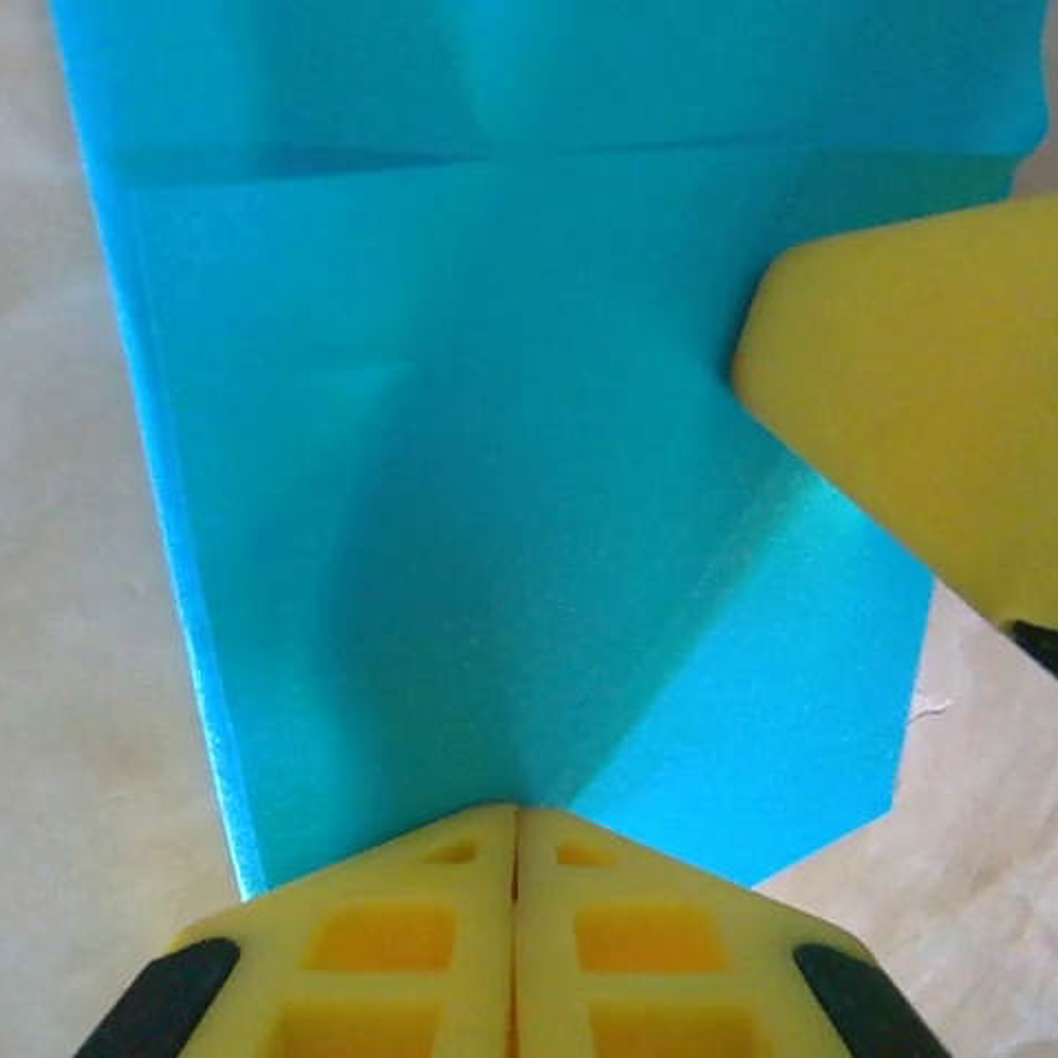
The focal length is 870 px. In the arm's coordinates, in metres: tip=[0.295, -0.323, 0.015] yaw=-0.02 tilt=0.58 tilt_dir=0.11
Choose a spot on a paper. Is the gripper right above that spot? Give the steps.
Paper: pixel (479, 441)
Going straight down, the gripper lands at: (510, 847)
Offset right in the picture ~ -0.004 m
Offset up in the picture ~ 0.046 m
Picture right, in the arm's axes = (cos(yaw), sin(yaw)) = (cos(-0.02), sin(-0.02)) = (1.000, -0.020)
Picture up, in the arm's axes = (-sin(yaw), cos(yaw)) = (0.020, 1.000)
Move = offset right * picture right + offset up * picture up = -0.004 * (1.000, -0.020) + 0.046 * (0.020, 1.000) = (-0.003, 0.046) m
Target = tip + move = (0.295, -0.323) + (-0.003, 0.046) = (0.292, -0.277) m
Distance to move = sqrt((-0.003)**2 + 0.046**2) = 0.046 m
Lined up (within 0.02 m)? 0.046 >= 0.02, so no
